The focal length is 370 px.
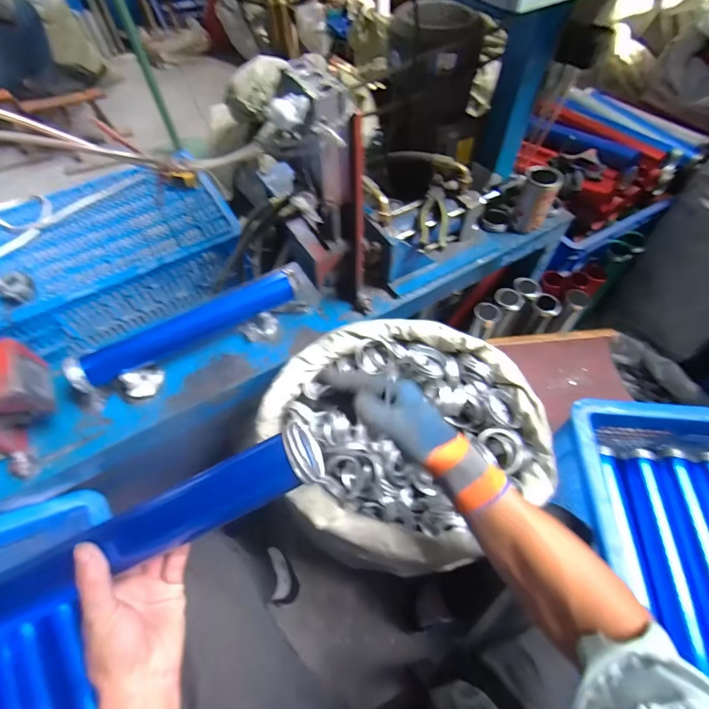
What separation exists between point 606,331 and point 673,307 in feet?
0.983

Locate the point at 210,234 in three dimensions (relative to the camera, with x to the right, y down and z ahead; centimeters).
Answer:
(-37.6, -31.3, 97.0)

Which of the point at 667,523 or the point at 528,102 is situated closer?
the point at 667,523

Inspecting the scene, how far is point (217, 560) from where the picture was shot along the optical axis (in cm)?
50.2

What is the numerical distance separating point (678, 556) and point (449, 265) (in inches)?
23.44

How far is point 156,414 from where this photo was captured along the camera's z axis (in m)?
0.582

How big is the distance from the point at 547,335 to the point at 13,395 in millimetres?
957

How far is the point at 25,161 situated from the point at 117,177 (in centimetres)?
136.5

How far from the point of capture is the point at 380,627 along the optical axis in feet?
2.783

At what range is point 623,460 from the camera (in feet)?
2.135

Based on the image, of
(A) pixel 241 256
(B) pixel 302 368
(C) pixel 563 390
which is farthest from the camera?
(A) pixel 241 256

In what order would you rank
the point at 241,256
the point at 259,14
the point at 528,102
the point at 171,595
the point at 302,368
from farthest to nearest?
the point at 259,14 > the point at 241,256 > the point at 528,102 > the point at 302,368 > the point at 171,595

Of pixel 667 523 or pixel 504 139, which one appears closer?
pixel 667 523

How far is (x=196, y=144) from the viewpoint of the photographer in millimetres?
1814

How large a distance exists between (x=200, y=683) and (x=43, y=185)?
2054mm

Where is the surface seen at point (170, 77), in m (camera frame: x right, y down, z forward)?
(-0.811, -1.224, 1.642)

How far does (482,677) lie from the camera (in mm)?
462

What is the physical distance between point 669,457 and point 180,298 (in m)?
1.152

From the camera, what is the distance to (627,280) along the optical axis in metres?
1.053

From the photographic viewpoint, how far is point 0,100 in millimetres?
1638

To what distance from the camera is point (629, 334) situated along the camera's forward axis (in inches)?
42.32

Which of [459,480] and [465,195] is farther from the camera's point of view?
[465,195]

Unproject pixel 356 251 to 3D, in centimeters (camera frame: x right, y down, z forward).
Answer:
(0.3, -16.1, 58.0)
